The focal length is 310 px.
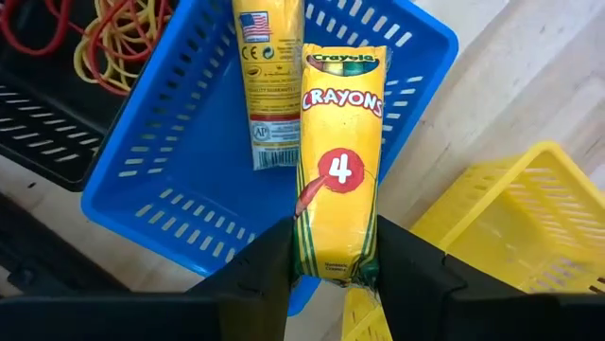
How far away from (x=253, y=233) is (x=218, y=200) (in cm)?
3.0

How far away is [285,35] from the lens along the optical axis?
0.141 meters

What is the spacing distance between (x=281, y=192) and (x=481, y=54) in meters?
0.152

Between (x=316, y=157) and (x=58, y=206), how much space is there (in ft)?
0.604

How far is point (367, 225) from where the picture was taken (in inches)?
3.40

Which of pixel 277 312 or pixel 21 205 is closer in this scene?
pixel 277 312

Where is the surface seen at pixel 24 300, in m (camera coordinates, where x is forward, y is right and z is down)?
(0.034, -0.032, 0.014)

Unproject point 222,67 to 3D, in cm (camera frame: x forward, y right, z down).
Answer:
(17.7, -4.8, -6.1)

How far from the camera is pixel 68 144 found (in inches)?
6.13

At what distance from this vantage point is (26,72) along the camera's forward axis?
17.0cm

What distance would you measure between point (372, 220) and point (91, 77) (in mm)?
176

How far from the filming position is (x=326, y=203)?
8.8cm

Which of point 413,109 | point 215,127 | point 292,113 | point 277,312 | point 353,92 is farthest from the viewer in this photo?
point 215,127

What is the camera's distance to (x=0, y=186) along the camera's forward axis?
0.184 metres

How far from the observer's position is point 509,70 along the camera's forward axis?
0.627 feet

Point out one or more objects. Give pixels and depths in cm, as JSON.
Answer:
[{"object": "yellow crayon pack", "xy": [341, 162], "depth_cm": 9.2}, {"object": "blue bin", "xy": [170, 189], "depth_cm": 17.9}, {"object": "black bin", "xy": [47, 123], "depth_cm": 16.1}]

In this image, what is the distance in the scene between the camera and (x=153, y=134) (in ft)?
0.489

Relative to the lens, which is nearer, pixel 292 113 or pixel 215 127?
pixel 292 113
